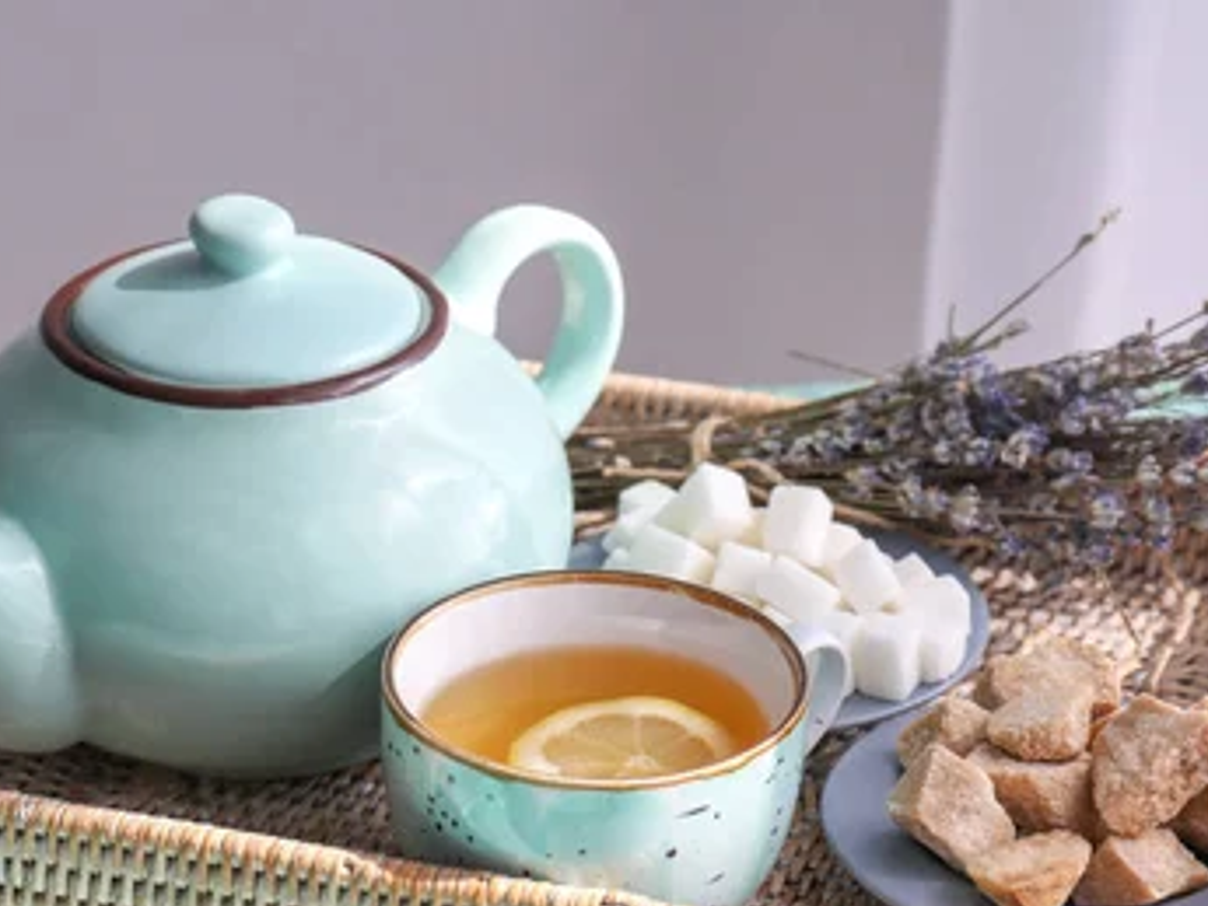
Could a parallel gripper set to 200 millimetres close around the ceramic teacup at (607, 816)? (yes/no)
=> Yes
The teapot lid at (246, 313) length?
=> 96 millimetres
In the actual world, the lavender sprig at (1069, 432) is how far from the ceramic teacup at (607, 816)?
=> 235 millimetres
